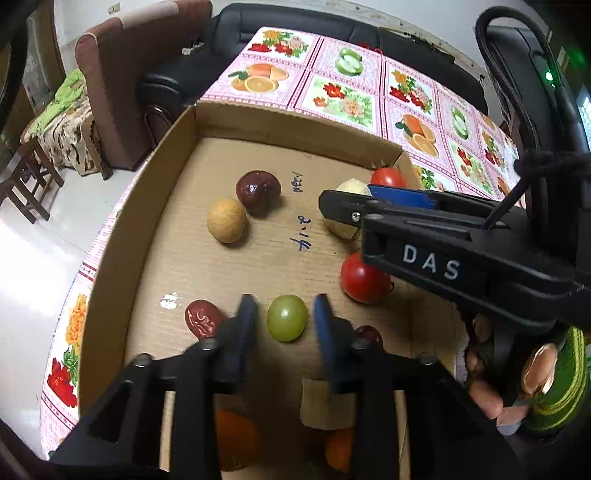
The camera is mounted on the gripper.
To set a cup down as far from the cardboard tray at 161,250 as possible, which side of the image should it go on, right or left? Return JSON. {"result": "right"}
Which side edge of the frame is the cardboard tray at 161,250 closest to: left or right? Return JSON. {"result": "left"}
